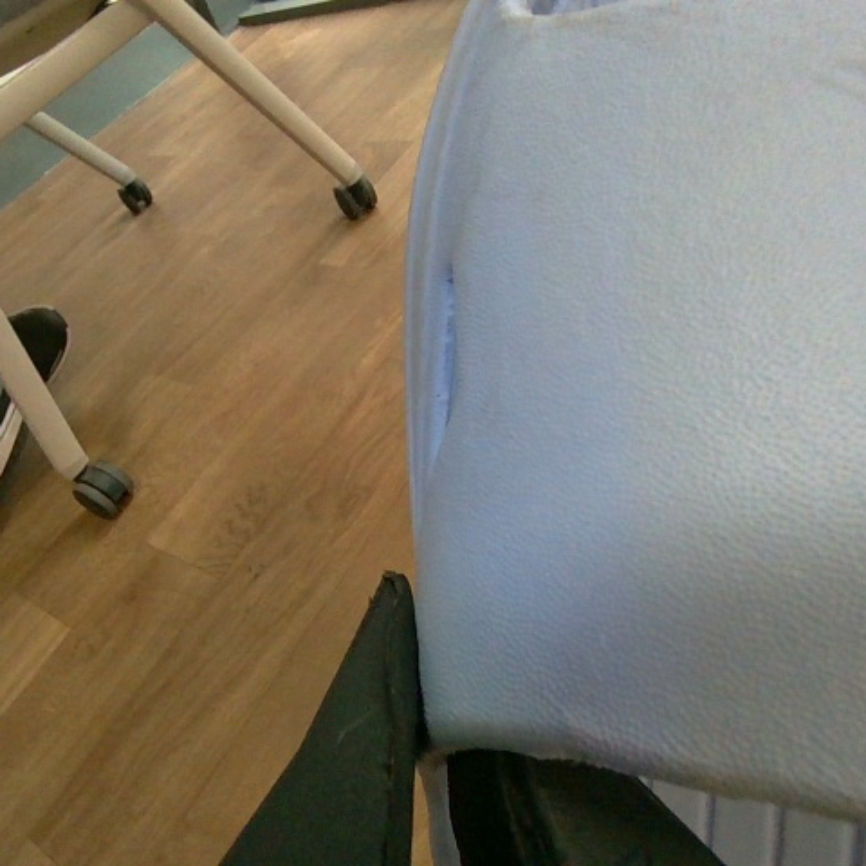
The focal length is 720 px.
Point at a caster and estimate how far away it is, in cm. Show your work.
Location: (103, 488)
Opposite edges: (80, 474), (125, 504)
Apparent span = √((125 - 80)² + (504 - 474)²) = 54 px
True span ≈ 5.8 cm
Depth = focal length × true span / apparent span = 720 × 5.8 / 54 = 77.3 cm
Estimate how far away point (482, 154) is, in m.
0.08
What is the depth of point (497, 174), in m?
0.08
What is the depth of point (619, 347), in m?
0.07
